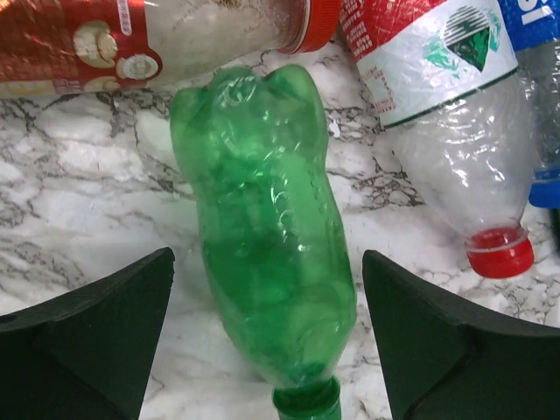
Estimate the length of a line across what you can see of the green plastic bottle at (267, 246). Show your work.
True span ≈ 5.3 cm
Opposite edges: (203, 257), (343, 233)
Span in pixels = sqrt((343 - 203)^2 + (257 - 233)^2) = 142 px
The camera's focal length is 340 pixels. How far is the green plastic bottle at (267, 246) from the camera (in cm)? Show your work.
Depth = focal length * true span / span in pixels = 340 * 5.3 / 142 = 12.7 cm
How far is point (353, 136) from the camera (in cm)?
19.3
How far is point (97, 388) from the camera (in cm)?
8.7
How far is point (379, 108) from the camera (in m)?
0.17
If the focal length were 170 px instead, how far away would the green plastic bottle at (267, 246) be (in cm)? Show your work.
Depth = focal length * true span / span in pixels = 170 * 5.3 / 142 = 6.3 cm
